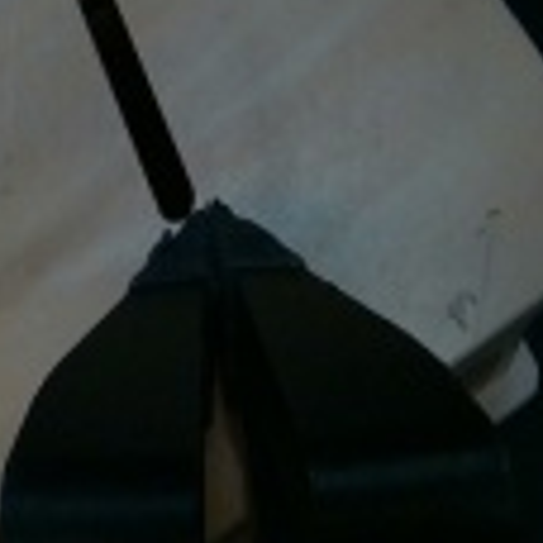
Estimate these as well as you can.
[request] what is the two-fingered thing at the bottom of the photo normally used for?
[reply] it's used for gripping and picking things up.
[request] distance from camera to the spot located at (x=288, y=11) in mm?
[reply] 165
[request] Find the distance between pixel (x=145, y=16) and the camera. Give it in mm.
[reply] 170
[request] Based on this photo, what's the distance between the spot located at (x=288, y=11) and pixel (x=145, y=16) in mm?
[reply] 33
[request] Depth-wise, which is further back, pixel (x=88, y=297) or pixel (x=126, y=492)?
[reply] pixel (x=88, y=297)
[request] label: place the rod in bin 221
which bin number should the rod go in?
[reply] bin 221
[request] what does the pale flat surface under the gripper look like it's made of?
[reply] possibly wood
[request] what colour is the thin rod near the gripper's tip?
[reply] black
